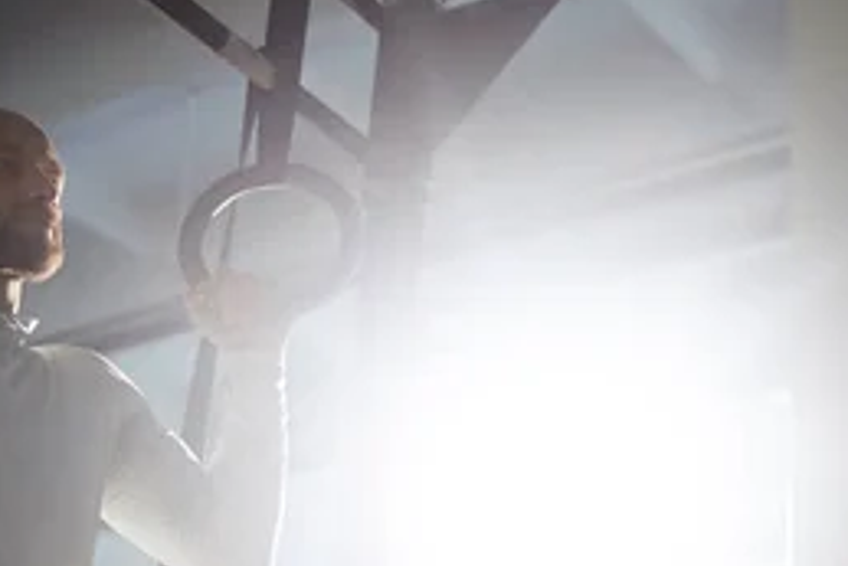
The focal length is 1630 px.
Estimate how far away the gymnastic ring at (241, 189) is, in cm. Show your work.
Edge pixels: (177, 238), (360, 238)
True size ≈ 22.5 cm
Size in the image = 360 - 177 = 183 px
Depth = focal length * true size / size in the image = 1630 * 22.5 / 183 = 200.4 cm
